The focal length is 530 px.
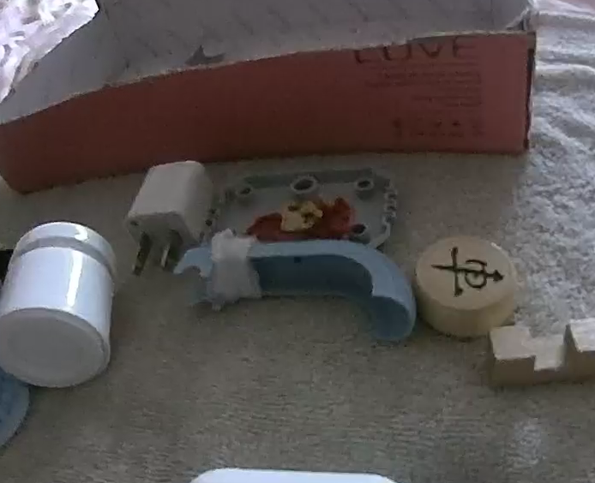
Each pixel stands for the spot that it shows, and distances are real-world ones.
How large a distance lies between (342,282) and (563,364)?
0.069m

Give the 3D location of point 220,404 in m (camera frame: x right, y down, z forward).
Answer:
(-0.022, 0.046, 0.143)

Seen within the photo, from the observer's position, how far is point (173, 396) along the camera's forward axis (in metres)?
0.149

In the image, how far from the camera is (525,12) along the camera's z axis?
17.8 centimetres

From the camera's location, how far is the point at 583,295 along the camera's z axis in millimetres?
143

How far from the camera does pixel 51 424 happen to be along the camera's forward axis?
0.152 m

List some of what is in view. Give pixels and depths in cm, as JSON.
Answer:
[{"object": "white jar", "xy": [55, 315], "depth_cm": 14.3}, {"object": "white charger plug", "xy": [166, 212], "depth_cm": 18.0}, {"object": "wooden disc", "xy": [468, 287], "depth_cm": 14.1}, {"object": "grey plate", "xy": [308, 208], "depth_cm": 17.2}]

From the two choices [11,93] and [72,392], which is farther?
[11,93]

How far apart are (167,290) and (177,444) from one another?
6.3 cm

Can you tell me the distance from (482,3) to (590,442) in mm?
284

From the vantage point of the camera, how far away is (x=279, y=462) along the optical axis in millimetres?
126

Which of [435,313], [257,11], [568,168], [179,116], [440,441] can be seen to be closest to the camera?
[440,441]

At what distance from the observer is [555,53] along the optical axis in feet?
0.864

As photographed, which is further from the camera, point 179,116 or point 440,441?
point 179,116

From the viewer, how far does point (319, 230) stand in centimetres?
16.7

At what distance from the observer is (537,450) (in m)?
0.112

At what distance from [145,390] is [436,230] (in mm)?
110

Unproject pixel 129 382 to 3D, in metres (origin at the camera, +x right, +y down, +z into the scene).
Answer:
(-0.054, 0.044, 0.157)
